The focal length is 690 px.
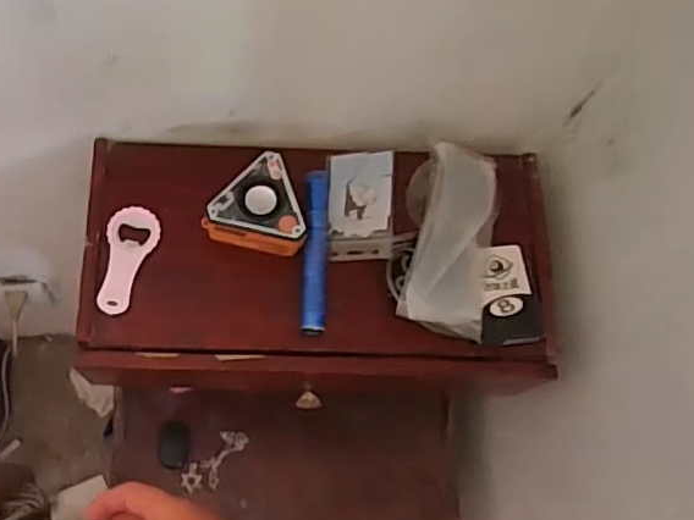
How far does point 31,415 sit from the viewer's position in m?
1.194

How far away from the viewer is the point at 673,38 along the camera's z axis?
564mm

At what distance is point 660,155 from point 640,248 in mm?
73

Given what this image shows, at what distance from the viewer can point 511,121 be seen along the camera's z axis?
72.8 cm

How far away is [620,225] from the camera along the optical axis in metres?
0.640

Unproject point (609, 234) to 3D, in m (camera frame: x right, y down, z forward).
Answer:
(0.220, -0.019, 0.655)

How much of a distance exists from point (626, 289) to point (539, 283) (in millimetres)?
67

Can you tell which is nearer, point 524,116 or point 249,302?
point 249,302

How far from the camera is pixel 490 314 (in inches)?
24.73

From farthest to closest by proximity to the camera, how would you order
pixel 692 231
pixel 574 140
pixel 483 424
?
pixel 483 424, pixel 574 140, pixel 692 231

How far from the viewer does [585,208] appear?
695mm

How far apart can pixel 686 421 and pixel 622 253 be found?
0.487 feet

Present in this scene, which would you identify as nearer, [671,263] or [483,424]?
[671,263]

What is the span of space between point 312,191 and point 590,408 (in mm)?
322

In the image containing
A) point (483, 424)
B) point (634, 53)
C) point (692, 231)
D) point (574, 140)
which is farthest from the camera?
point (483, 424)

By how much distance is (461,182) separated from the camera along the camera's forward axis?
644mm

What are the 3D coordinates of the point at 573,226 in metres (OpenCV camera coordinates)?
(0.209, -0.029, 0.717)

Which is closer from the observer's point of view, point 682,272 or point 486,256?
point 682,272

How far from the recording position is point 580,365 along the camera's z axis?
689mm

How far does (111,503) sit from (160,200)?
0.963 feet

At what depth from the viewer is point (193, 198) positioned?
637 millimetres

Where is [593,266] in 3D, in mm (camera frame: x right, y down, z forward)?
(216, 9, 679)

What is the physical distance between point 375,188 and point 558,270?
214mm
